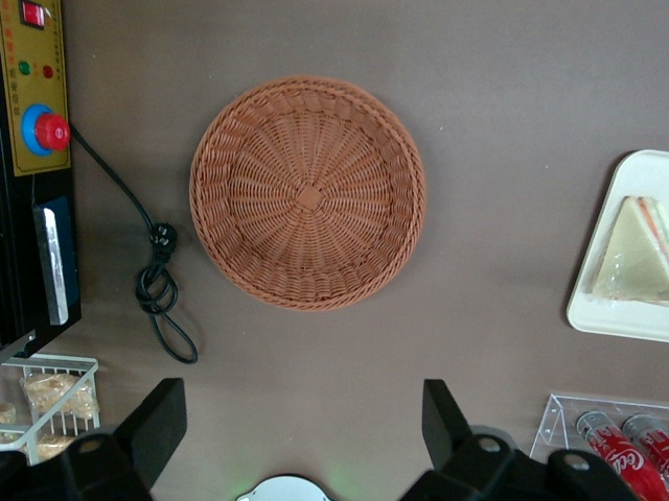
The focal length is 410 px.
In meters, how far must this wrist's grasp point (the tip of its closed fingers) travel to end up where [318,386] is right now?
0.52

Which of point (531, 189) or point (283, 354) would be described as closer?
point (531, 189)

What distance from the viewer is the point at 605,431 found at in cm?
62.4

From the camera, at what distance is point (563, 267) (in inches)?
22.81

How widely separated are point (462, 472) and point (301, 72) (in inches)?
19.77

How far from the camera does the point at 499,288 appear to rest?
0.59 metres

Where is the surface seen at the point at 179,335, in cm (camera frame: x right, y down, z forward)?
(-24.5, 12.3, 62.6)

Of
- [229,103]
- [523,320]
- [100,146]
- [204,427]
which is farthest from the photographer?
[204,427]

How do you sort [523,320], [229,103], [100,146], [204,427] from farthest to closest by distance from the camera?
[204,427] > [523,320] > [100,146] > [229,103]

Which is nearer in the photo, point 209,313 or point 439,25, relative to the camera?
point 439,25

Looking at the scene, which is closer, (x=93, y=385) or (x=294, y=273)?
(x=294, y=273)

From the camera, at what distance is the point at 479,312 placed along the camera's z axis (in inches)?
23.81

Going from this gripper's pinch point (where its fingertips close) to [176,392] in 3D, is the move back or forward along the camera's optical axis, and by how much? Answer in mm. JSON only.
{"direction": "back", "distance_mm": 22}

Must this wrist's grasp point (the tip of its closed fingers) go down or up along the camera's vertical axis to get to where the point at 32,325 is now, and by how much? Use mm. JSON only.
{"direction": "down", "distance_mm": 34}

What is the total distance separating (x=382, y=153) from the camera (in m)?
0.52

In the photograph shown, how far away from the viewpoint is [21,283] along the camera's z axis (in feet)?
1.55

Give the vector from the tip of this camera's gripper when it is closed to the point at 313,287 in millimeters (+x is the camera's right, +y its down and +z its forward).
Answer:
(-21, -9, 399)

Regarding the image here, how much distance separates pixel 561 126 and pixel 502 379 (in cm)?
38.4

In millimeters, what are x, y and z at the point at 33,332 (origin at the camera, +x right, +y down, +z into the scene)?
(-380, 96, 504)

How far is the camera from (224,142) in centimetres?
49.9

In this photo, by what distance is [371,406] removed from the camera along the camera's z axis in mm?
663

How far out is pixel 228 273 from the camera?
535mm

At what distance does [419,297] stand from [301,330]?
0.18 metres

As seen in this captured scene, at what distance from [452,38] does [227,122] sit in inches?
11.40

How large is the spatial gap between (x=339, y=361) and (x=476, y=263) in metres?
0.26

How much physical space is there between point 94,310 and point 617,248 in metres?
0.77

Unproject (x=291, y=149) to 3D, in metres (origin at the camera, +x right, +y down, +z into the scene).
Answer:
(-0.059, -0.137, 0.521)
